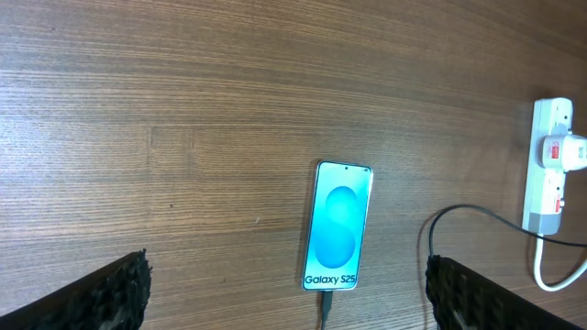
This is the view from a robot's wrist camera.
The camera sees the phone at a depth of 33.5 centimeters.
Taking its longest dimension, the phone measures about 14.6 centimeters.
